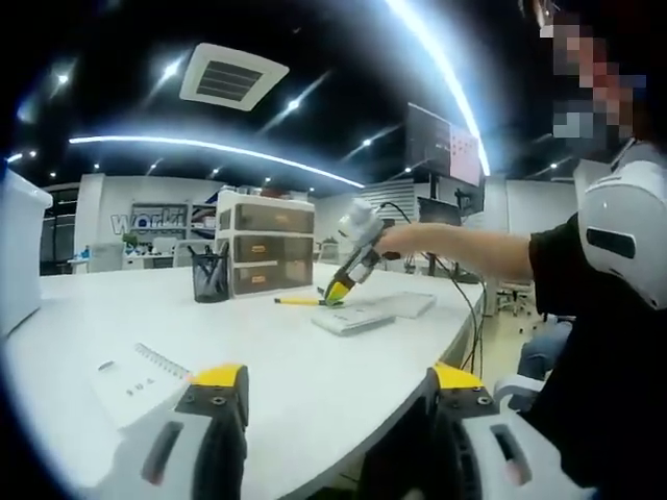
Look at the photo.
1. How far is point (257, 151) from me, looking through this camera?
Around 3591 millimetres.
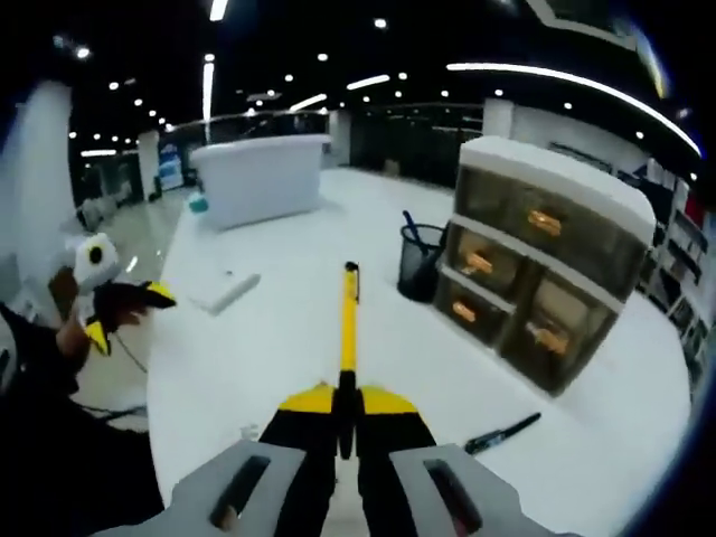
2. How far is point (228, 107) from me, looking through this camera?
Around 4199 millimetres.
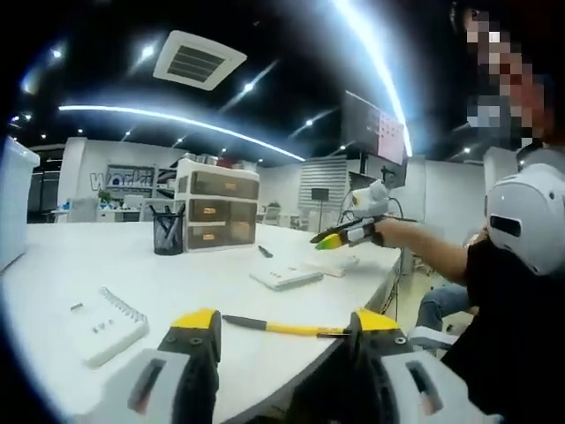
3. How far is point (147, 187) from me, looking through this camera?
Around 3750 millimetres.
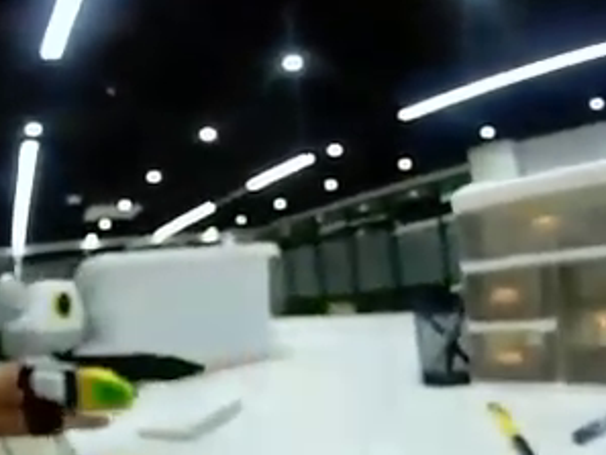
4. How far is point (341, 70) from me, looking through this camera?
Around 3722 millimetres.
